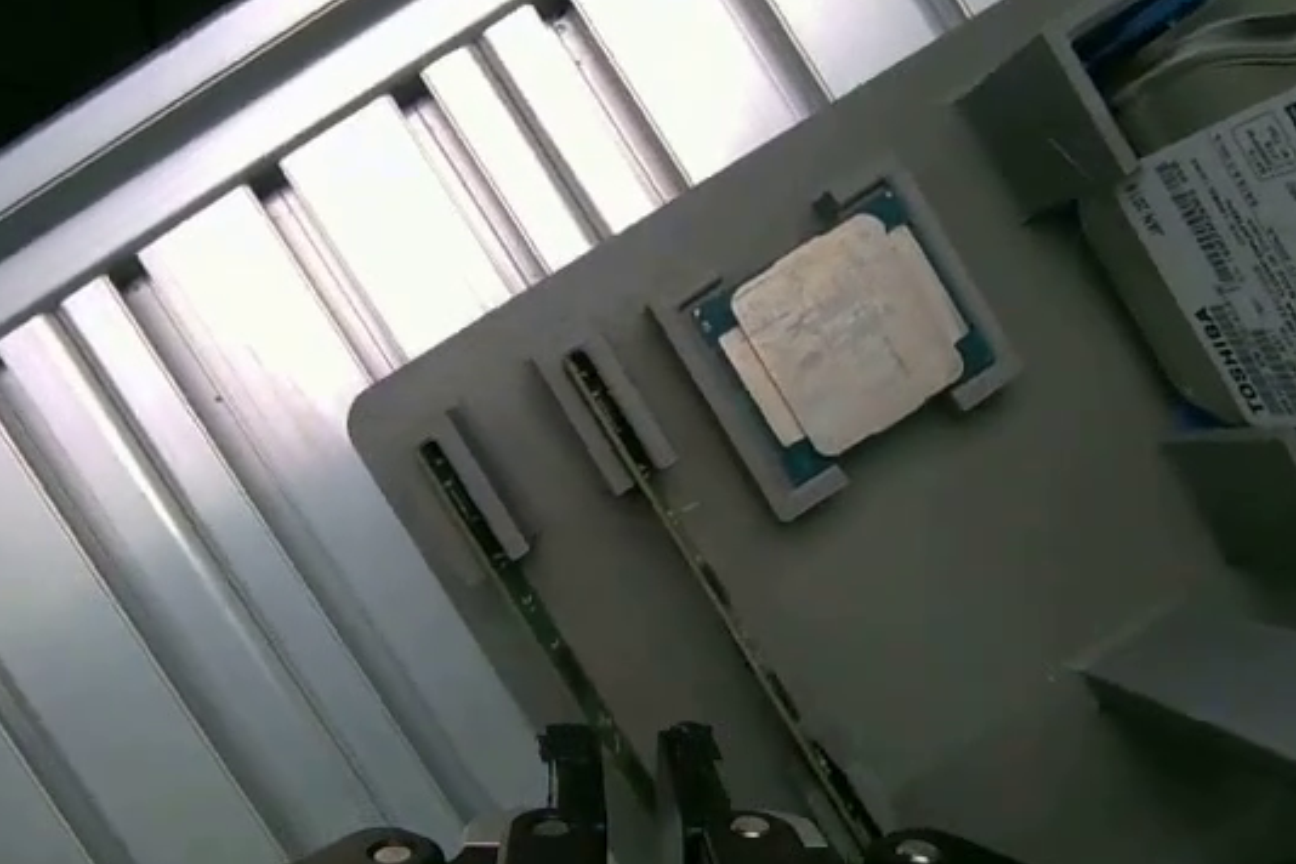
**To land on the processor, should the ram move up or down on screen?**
up

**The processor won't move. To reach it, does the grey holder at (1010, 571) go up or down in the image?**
up

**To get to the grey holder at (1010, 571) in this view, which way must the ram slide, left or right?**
right

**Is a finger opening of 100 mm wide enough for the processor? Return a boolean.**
true

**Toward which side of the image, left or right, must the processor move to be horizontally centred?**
left

